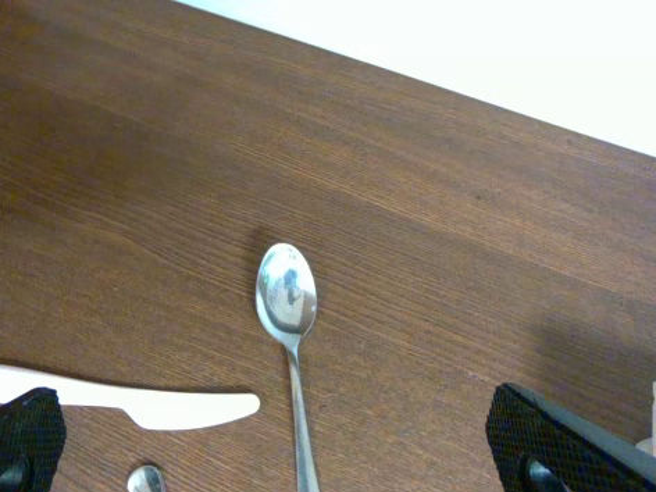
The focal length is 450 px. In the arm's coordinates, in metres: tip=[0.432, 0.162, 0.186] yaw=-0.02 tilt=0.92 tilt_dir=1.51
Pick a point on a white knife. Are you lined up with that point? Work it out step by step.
White knife: at (164, 410)
Spot straight below the gripper: (259, 454)
Gap right in the picture ≈ -0.058 m
Gap up in the picture ≈ 0.024 m
Picture right, in the arm's axes = (cos(yaw), sin(yaw)) = (cos(-0.02), sin(-0.02)) = (1.000, -0.020)
Picture up, in the arm's axes = (-sin(yaw), cos(yaw)) = (0.020, 1.000)
Move = gap right × picture right + gap up × picture up = -0.058 × (1.000, -0.020) + 0.024 × (0.020, 1.000) = (-0.058, 0.025) m
Target = tip + move = (0.432, 0.162) + (-0.058, 0.025) = (0.374, 0.187) m
Length of the move = √((-0.058)² + 0.025²) = 0.063 m
Lined up (within 0.02 m)? 0.063 ≥ 0.02, so no
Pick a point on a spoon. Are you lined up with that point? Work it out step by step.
Spoon: at (285, 282)
Spot straight below the gripper: (259, 454)
Gap right in the picture ≈ 0.014 m
Gap up in the picture ≈ 0.102 m
Picture right, in the arm's axes = (cos(yaw), sin(yaw)) = (cos(-0.02), sin(-0.02)) = (1.000, -0.020)
Picture up, in the arm's axes = (-sin(yaw), cos(yaw)) = (0.020, 1.000)
Move = gap right × picture right + gap up × picture up = 0.014 × (1.000, -0.020) + 0.102 × (0.020, 1.000) = (0.016, 0.102) m
Target = tip + move = (0.432, 0.162) + (0.016, 0.102) = (0.448, 0.264) m
Length of the move = √(0.016² + 0.102²) = 0.103 m
Lined up (within 0.02 m)? 0.103 ≥ 0.02, so no
